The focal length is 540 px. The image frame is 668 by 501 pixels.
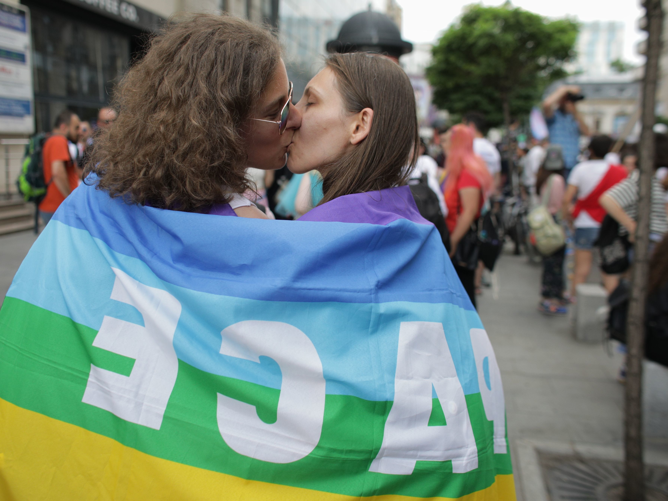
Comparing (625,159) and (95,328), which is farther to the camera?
(625,159)

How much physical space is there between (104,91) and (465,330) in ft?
44.1

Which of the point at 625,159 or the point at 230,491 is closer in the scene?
the point at 230,491

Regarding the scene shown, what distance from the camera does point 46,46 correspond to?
10.8 m

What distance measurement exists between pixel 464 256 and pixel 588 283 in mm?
3824

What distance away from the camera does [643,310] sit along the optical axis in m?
2.66

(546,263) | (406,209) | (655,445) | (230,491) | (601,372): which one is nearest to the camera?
(230,491)

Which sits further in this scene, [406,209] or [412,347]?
[406,209]

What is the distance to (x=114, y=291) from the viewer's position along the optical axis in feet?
4.22

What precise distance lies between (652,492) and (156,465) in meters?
2.76

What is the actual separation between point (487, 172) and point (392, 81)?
307 cm

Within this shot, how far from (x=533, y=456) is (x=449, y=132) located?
113 inches

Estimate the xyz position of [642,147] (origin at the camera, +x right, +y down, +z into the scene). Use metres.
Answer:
(1.49, -0.50, 2.58)

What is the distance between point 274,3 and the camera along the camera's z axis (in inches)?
786

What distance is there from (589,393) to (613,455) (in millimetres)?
981

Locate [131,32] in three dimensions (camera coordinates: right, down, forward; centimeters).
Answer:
(-493, -531, 1335)

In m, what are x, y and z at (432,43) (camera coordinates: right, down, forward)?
(5.88, -12.30, 32.14)

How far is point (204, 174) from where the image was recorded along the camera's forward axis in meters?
1.30

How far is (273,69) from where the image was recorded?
1.43m

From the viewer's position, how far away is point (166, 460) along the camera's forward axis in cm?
117

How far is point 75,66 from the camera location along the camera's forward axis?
38.7 ft

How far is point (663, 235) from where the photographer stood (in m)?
4.00

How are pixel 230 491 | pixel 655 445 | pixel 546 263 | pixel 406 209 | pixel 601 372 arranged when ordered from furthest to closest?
pixel 546 263, pixel 601 372, pixel 655 445, pixel 406 209, pixel 230 491
